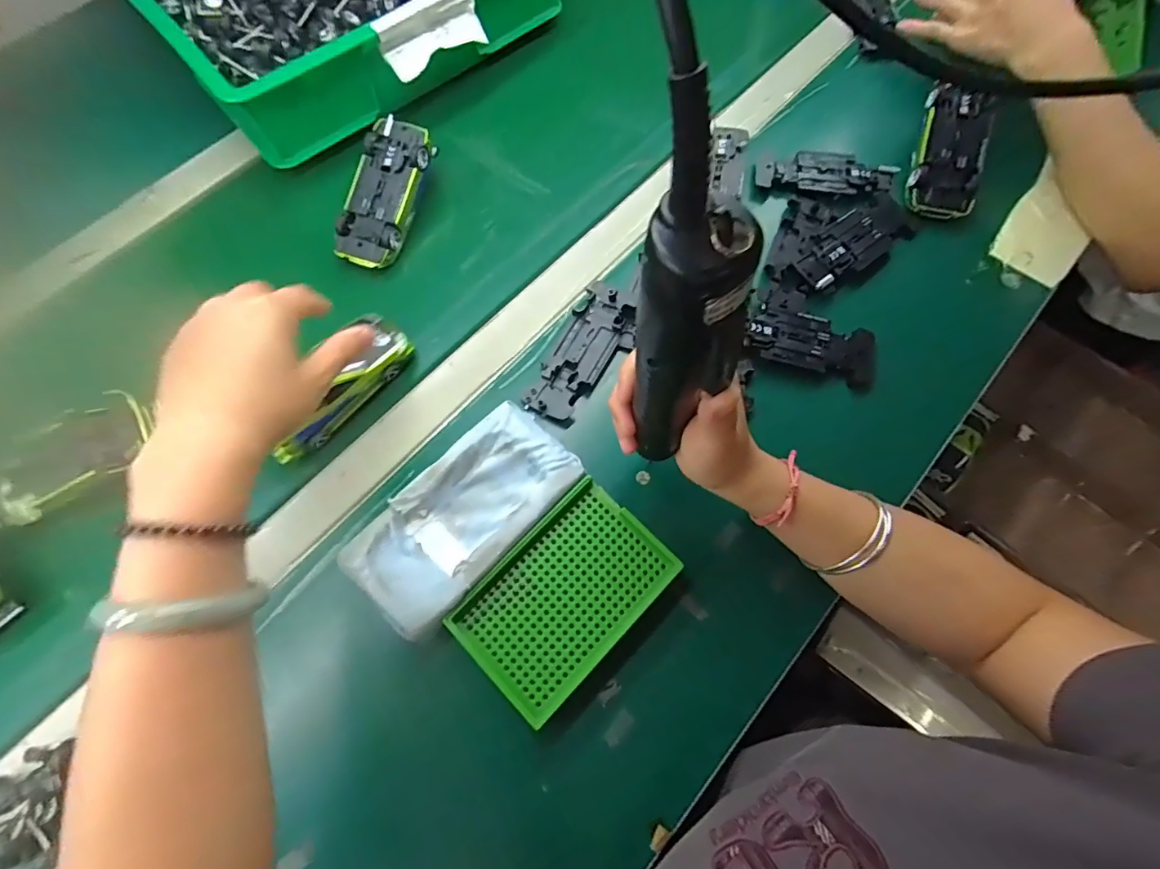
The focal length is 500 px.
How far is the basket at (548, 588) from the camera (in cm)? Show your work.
Opposite edges: (640, 521), (488, 679)
True size ~ 14.8 cm
Apparent size = sqrt((640 - 488)**2 + (679 - 521)**2) = 219 px
Depth = focal length * true size / apparent size = 500 * 14.8 / 219 = 33.8 cm
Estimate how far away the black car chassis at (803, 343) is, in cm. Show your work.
Opposite edges: (747, 325), (876, 364)
True size ~ 10.8 cm
Apparent size = sqrt((876 - 747)**2 + (364 - 325)**2) = 135 px
Depth = focal length * true size / apparent size = 500 * 10.8 / 135 = 40.0 cm
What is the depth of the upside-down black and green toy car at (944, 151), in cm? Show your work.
Opposite edges: (965, 90), (933, 218)
True size ~ 12.0 cm
Apparent size = sqrt((965 - 933)**2 + (218 - 90)**2) = 132 px
Depth = focal length * true size / apparent size = 500 * 12.0 / 132 = 45.5 cm
